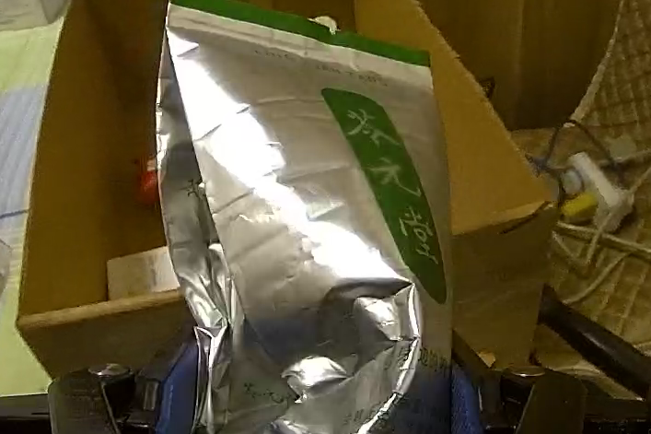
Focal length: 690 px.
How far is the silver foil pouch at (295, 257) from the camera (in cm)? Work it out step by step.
Real span ≈ 5.1 cm
Edge pixels: (172, 260), (448, 254)
Apparent span = sqrt((448 - 172)^2 + (260 - 254)^2) = 276 px
Distance = focal length * real span / apparent span = 690 * 5.1 / 276 = 12.7 cm
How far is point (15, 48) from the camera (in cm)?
67.2
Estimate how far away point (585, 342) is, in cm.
37.3
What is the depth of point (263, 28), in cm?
14.5
